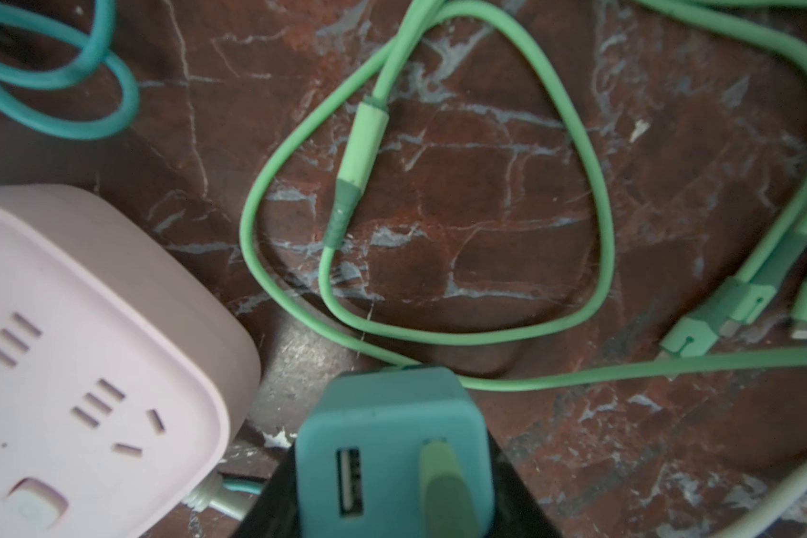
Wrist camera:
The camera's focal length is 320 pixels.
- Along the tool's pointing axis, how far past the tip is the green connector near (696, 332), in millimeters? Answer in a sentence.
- Along the tool axis, the green connector near (696, 332) sits beyond the tool tip by 26 millimeters.
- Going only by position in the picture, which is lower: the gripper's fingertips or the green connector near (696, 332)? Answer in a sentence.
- The gripper's fingertips are lower in the picture.
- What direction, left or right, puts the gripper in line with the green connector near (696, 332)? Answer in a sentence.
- To center on the green connector near (696, 332), the arm must translate right.
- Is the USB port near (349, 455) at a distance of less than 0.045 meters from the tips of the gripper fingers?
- Yes
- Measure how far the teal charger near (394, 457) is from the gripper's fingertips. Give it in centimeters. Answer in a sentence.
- The distance separating the teal charger near (394, 457) from the fingertips is 3.1 centimeters.
